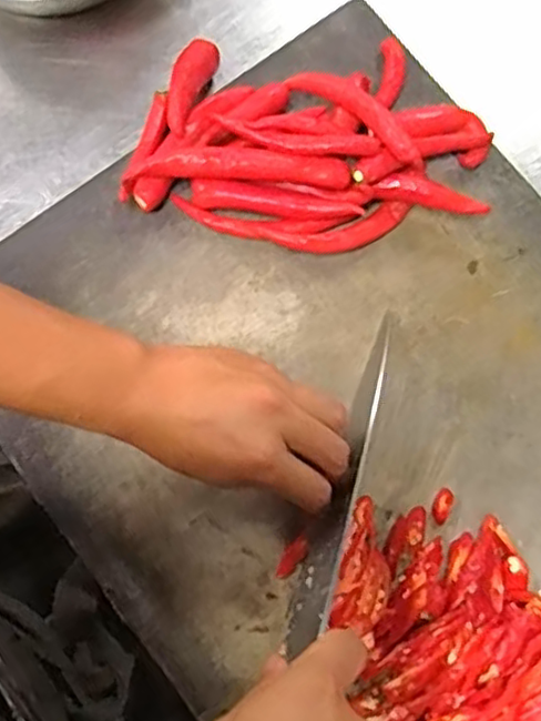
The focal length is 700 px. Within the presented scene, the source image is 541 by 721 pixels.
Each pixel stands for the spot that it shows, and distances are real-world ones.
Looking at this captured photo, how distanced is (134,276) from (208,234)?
55mm

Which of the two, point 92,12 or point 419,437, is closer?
point 419,437

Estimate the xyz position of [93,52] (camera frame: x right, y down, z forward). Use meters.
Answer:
(-0.127, -0.221, 0.488)

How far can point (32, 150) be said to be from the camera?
468 mm

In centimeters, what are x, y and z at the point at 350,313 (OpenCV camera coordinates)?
(5.1, -3.1, 45.1)

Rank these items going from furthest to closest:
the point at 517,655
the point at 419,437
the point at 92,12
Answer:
the point at 92,12 > the point at 419,437 > the point at 517,655

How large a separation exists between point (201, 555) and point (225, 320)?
145 mm

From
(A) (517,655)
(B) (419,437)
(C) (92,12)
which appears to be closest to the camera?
(A) (517,655)

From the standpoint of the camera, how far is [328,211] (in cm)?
44.1

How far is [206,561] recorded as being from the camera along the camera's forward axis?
1.371 ft

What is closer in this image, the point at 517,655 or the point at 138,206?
the point at 517,655

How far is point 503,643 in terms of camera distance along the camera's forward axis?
40.0 centimetres

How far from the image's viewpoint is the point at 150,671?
46.0cm

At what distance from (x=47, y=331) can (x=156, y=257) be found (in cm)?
12.2

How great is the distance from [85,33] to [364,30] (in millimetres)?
199

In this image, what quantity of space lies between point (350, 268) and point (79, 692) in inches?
11.68

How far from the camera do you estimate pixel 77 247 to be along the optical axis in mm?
439

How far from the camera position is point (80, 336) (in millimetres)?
350

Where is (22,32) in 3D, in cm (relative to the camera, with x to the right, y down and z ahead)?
(-17.8, -23.6, 48.6)

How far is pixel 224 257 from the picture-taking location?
1.468ft

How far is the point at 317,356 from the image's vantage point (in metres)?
0.44

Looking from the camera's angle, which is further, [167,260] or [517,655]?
[167,260]

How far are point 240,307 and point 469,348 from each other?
150mm
